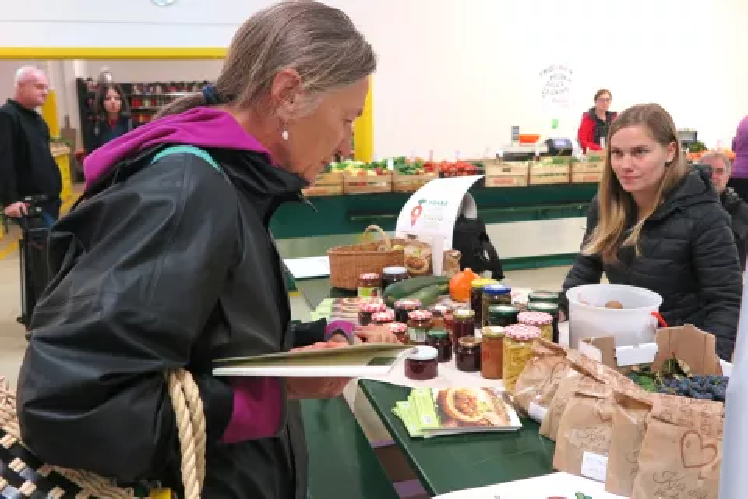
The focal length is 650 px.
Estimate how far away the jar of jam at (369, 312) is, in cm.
216.5
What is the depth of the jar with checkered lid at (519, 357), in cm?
158.7
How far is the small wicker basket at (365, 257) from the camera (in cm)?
266.2
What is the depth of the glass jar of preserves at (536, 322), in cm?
168.4
